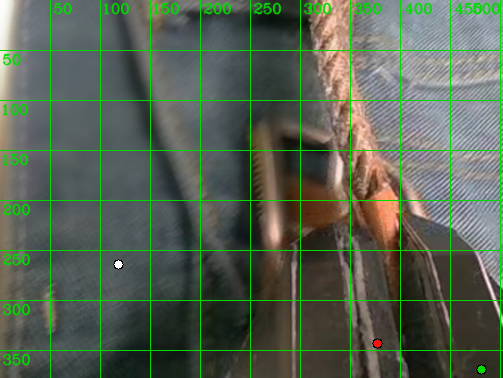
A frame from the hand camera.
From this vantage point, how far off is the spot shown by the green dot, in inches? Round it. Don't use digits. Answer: Two inches.
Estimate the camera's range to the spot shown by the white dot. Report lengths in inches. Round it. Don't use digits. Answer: Four inches.
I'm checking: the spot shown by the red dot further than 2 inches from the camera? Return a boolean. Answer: True
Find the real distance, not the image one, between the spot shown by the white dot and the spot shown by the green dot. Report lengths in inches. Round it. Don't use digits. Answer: Three inches.
